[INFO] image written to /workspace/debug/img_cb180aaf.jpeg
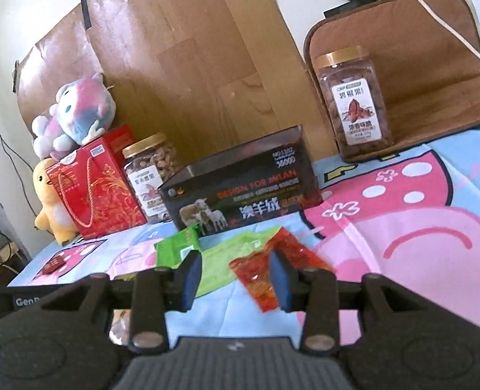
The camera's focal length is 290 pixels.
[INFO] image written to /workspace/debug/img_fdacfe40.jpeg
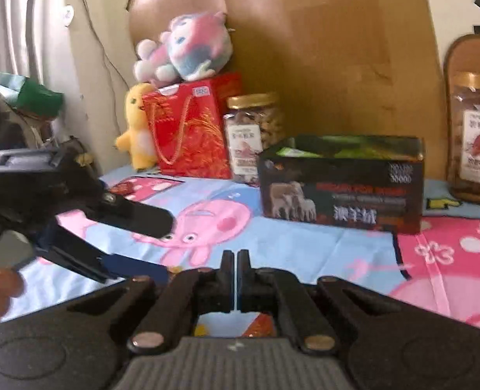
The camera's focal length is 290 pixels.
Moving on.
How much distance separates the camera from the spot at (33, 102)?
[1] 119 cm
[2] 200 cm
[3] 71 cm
[3]
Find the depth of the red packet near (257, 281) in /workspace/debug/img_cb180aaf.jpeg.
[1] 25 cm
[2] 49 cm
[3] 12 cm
[1]
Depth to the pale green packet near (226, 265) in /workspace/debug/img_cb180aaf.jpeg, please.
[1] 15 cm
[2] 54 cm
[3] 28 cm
[3]
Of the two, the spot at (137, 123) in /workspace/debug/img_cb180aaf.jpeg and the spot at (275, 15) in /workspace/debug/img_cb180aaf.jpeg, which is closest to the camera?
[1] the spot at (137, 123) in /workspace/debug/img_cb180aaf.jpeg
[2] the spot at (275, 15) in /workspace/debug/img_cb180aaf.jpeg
[2]
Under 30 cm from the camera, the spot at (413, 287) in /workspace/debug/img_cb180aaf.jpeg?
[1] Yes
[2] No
[1]
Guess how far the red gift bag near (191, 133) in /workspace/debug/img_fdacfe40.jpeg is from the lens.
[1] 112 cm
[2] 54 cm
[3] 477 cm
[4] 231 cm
[2]
